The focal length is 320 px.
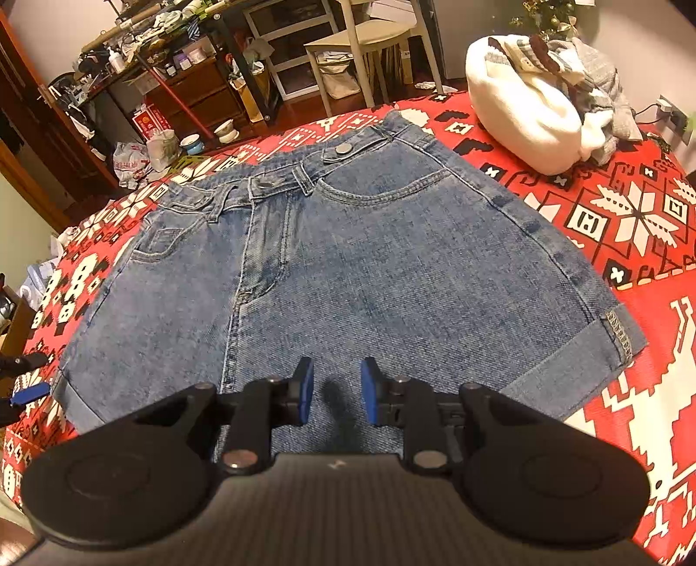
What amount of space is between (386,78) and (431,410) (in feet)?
5.536

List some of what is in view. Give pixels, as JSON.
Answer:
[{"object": "counter", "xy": [630, 225]}]

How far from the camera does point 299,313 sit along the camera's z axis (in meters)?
0.220

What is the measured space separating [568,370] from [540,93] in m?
0.217

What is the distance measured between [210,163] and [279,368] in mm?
356

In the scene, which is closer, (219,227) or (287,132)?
(219,227)

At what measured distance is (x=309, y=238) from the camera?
25.6 cm

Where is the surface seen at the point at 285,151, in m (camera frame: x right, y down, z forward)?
(-0.061, -0.162, 0.364)

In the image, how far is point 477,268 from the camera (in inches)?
7.90

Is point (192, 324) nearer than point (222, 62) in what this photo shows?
Yes

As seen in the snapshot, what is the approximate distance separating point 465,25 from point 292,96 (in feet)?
3.581

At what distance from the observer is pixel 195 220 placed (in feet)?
1.062

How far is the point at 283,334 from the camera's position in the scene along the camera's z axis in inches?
8.47

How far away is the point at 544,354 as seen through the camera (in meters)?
0.159

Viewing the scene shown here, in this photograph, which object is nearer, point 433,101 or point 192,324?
point 192,324

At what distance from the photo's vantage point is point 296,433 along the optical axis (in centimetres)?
17.7

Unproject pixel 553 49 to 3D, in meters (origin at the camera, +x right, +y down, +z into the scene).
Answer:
(0.207, -0.224, 0.188)

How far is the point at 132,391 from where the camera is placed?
229mm
